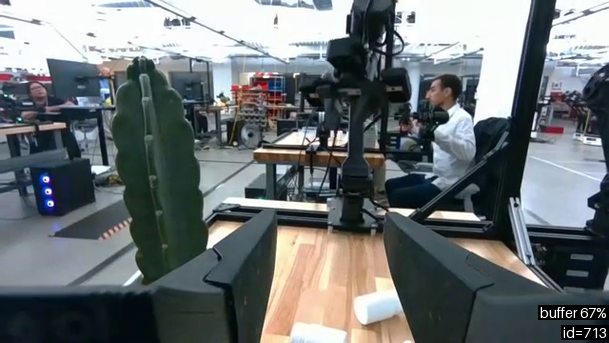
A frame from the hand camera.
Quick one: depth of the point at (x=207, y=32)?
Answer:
568cm
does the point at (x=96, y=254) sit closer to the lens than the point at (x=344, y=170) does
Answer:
Nope
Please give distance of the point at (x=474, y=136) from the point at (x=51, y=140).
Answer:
424cm
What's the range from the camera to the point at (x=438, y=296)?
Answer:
7cm
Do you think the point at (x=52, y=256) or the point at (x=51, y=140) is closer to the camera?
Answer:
The point at (x=52, y=256)
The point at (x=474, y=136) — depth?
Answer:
209cm
